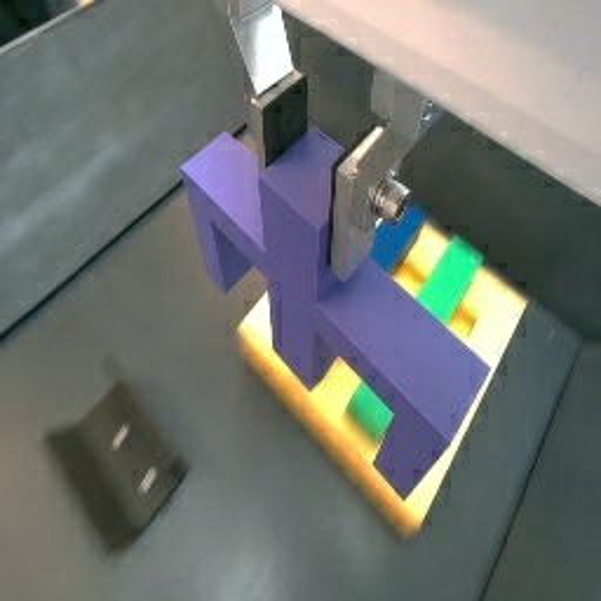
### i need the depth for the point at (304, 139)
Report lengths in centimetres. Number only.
15.2

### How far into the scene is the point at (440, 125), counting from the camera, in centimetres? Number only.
47.5

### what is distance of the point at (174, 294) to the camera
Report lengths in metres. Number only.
0.481

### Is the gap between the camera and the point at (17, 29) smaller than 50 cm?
no

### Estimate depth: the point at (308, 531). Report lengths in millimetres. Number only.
367

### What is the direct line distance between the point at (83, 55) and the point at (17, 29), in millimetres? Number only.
343

